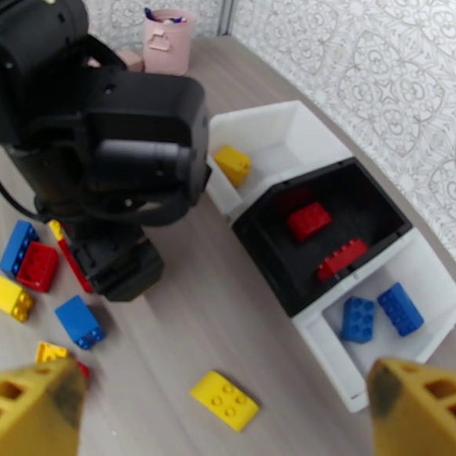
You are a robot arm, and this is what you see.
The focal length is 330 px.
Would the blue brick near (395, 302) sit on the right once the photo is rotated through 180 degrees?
no

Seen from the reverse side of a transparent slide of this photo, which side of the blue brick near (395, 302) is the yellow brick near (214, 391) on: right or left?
right

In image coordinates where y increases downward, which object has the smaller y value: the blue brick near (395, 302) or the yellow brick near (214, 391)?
the blue brick

